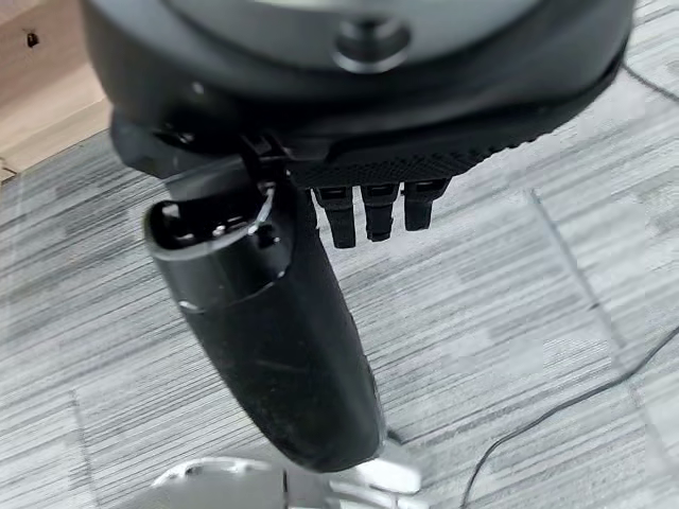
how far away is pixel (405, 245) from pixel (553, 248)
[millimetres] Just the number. 252
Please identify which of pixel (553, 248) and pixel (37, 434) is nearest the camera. pixel (553, 248)
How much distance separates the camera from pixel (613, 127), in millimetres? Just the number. 590
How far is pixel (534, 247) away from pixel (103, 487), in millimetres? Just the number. 924
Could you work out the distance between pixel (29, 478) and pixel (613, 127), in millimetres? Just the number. 1342
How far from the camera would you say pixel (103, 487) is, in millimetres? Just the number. 611
